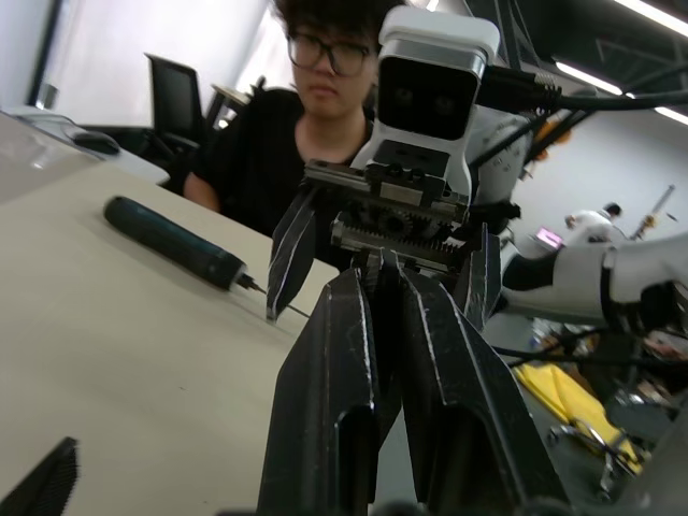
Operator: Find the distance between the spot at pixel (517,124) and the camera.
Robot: I'd say 22.8 cm.
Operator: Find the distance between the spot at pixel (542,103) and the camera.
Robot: I'd say 18.3 cm.
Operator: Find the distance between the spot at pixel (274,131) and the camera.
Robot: I'd say 85.9 cm.
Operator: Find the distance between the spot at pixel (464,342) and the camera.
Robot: I'd say 6.7 cm.
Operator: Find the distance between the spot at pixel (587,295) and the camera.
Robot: I'd say 30.9 cm.
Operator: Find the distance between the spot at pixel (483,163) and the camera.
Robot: I'd say 23.4 cm.
